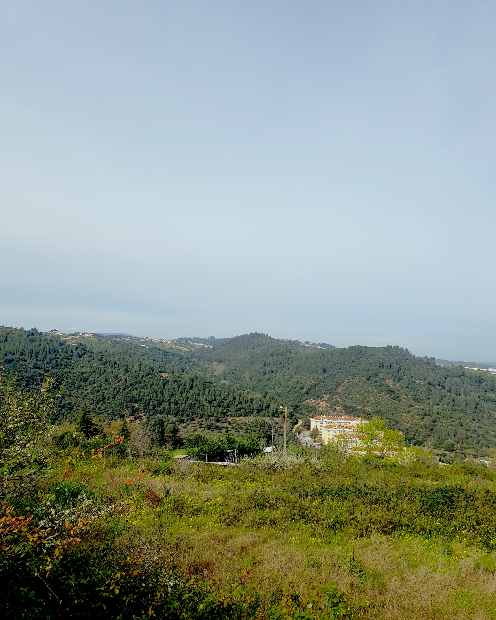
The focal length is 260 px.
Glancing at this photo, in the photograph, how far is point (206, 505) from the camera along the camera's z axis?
391 inches

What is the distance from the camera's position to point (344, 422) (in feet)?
176

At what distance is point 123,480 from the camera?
1112 cm

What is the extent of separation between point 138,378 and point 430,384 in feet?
276

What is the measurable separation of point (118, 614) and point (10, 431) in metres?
3.06

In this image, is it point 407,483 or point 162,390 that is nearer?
point 407,483

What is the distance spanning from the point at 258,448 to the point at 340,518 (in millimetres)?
26375

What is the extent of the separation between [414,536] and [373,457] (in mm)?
16297

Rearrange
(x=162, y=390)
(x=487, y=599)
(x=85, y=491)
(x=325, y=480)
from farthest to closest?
1. (x=162, y=390)
2. (x=325, y=480)
3. (x=85, y=491)
4. (x=487, y=599)

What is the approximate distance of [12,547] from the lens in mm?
3160

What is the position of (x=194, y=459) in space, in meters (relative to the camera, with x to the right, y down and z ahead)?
(-4.81, 13.51, 23.47)

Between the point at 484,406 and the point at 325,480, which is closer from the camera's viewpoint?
the point at 325,480

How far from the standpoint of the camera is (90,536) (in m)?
5.91

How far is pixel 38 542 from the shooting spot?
11.0 feet

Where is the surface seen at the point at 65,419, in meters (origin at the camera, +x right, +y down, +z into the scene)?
(-22.58, 13.57, 32.22)

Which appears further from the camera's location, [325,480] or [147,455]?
[147,455]

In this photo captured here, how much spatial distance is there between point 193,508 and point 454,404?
78913 mm

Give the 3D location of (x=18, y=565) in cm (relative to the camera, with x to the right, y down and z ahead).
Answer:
(-328, 365, 373)

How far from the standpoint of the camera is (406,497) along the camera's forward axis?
1173 centimetres

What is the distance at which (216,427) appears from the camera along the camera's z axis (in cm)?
4609

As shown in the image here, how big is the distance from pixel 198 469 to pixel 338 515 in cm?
904

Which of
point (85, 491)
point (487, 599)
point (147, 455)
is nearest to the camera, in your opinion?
point (487, 599)

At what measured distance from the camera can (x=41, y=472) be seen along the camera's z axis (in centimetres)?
381
